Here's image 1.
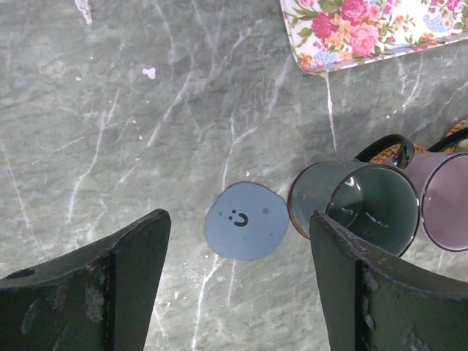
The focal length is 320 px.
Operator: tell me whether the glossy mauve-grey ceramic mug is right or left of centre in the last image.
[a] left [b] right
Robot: [b]
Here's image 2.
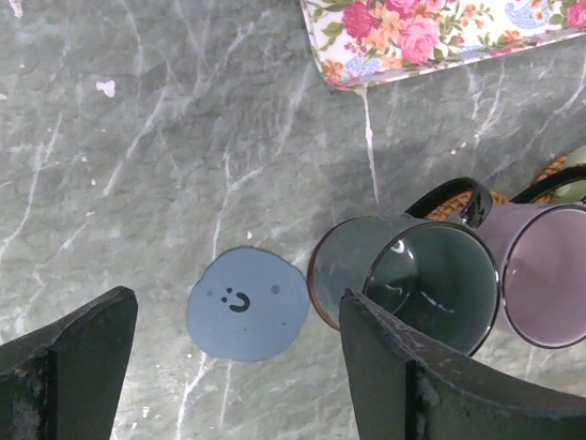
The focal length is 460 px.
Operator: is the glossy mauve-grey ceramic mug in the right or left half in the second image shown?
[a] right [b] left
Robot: [a]
